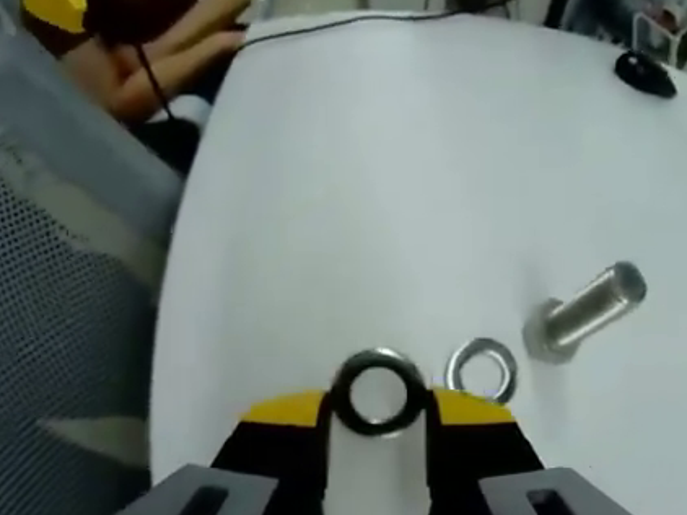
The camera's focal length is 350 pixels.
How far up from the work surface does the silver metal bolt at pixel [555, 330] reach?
6.7 cm

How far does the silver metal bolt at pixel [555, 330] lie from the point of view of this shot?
13.7 cm

